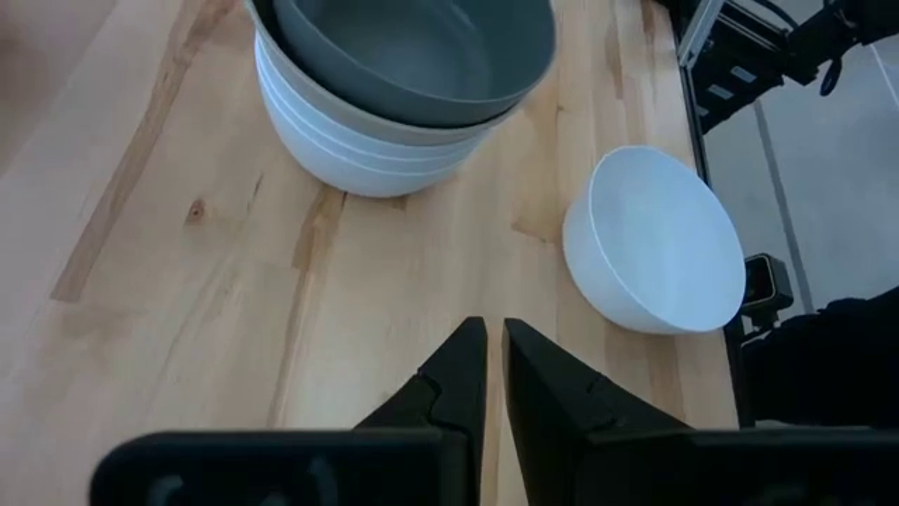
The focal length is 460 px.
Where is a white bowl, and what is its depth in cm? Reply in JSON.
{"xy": [653, 253], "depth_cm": 41.6}
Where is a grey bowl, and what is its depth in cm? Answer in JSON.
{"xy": [436, 62], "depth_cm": 29.6}
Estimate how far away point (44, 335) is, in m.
0.222
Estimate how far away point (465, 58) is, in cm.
29.6
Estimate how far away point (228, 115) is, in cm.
30.4
